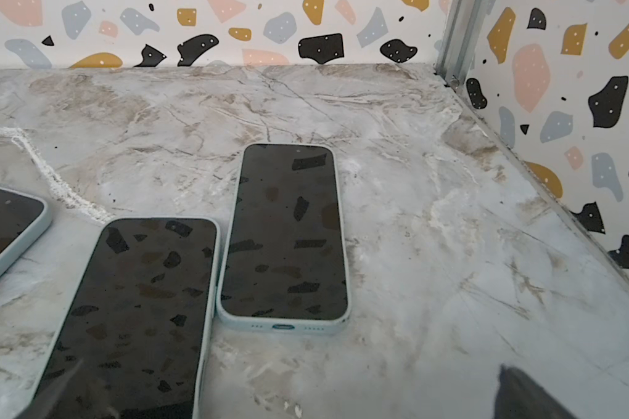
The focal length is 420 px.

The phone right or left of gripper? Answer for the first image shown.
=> Left
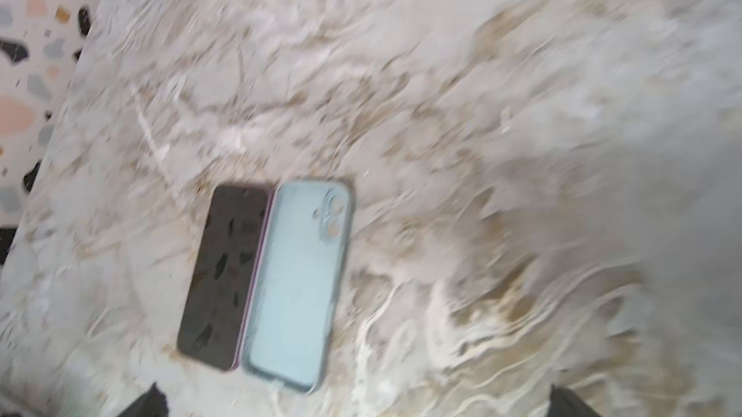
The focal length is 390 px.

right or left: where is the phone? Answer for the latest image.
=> Left
